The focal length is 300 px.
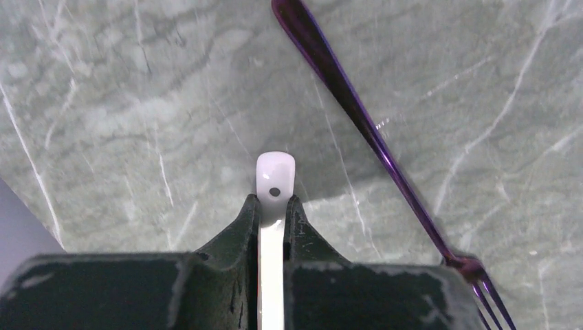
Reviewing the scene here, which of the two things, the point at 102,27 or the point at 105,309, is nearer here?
the point at 105,309

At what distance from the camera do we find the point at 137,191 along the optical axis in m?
0.163

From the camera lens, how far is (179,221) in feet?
0.558

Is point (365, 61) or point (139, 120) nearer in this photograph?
point (365, 61)

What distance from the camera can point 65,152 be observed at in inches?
6.12

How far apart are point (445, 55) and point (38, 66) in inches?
6.96

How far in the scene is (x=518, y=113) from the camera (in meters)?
0.122

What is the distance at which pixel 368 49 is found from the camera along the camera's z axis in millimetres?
117

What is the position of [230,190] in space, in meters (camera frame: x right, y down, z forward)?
(-0.032, 0.013, 0.156)

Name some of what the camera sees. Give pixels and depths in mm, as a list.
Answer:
- dark purple fork (358, 117): 128 mm
- white spoon (275, 175): 142 mm

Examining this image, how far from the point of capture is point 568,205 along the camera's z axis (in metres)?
0.140

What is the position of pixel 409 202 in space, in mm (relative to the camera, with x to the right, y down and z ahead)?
(58, 18, 146)

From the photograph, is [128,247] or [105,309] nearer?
[105,309]

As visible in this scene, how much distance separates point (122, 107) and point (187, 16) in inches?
2.16

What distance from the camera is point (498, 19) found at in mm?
107

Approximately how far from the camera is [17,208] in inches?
7.00

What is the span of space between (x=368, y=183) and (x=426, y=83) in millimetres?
52

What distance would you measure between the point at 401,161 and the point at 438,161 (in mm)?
16
